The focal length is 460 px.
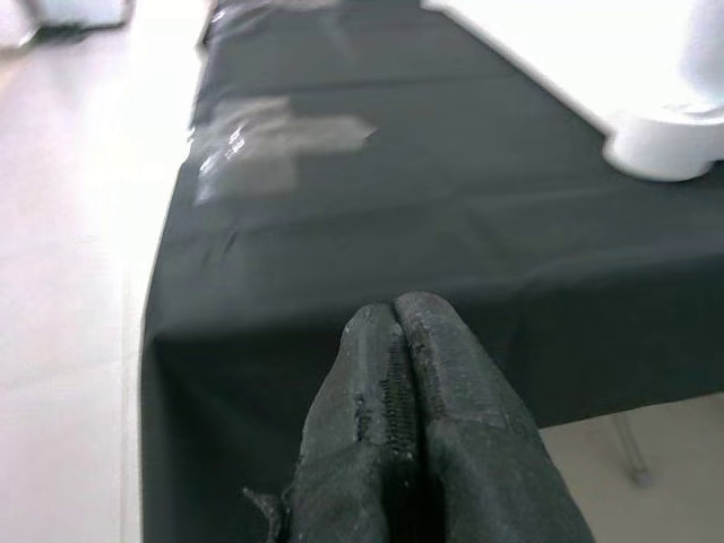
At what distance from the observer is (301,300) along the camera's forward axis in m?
0.281

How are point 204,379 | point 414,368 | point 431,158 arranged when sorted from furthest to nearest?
point 431,158 > point 204,379 > point 414,368

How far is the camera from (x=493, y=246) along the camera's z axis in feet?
1.015

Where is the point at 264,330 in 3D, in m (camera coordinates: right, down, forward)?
(-0.059, 0.035, 0.266)

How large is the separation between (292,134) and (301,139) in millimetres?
16

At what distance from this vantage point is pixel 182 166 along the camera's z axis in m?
0.389

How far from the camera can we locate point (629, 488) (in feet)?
3.016

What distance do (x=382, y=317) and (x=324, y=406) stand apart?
2.1 centimetres

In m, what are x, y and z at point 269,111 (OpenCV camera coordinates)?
(-0.101, -0.168, 0.483)

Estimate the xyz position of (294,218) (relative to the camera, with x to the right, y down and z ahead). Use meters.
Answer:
(-0.053, -0.038, 0.340)

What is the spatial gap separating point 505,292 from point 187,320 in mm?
192

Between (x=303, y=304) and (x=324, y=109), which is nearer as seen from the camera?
(x=303, y=304)

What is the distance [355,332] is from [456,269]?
0.227m

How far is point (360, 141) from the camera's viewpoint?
42.3cm

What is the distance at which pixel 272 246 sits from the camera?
31.9 cm

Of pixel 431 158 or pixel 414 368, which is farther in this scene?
pixel 431 158

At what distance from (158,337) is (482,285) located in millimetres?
195

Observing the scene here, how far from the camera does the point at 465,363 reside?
6.8 centimetres

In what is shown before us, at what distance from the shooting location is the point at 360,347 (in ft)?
0.237

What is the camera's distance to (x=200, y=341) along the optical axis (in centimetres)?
26.3

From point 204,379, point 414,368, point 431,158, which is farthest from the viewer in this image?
point 431,158
